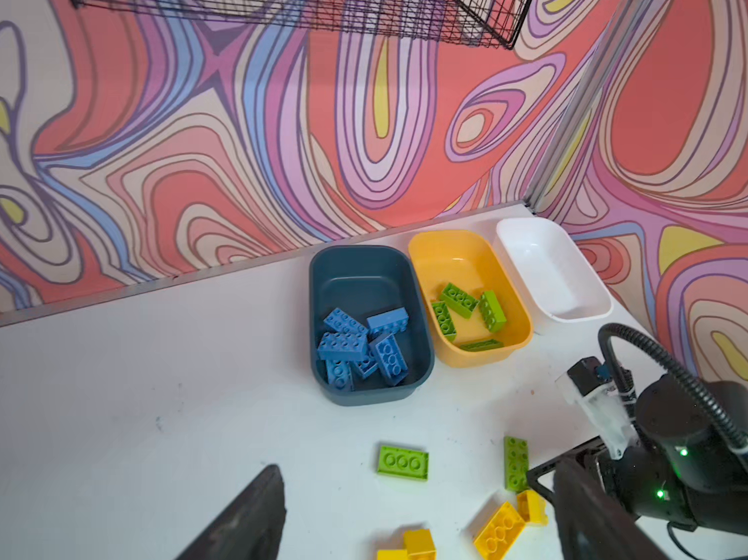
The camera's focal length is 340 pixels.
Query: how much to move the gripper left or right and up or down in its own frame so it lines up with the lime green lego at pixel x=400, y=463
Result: 15 millimeters to the left, then 283 millimeters down
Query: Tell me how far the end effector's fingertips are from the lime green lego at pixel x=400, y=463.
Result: 365 millimeters
